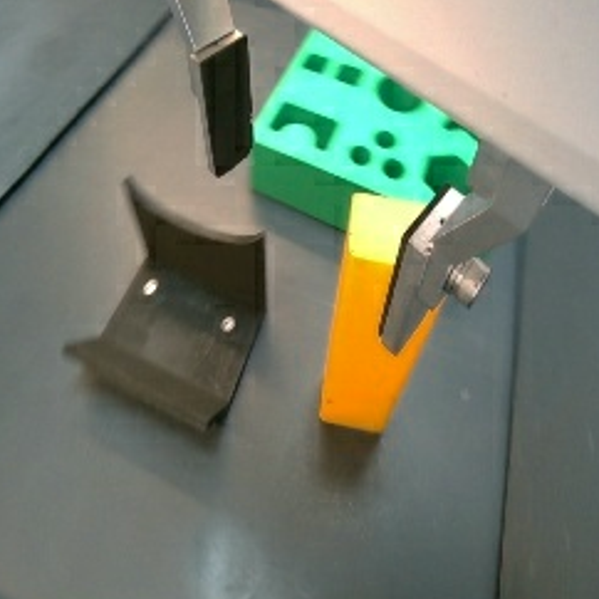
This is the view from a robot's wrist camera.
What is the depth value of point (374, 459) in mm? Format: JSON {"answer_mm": 289}
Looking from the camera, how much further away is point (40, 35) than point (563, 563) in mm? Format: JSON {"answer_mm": 187}
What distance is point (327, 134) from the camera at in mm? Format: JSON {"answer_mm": 395}
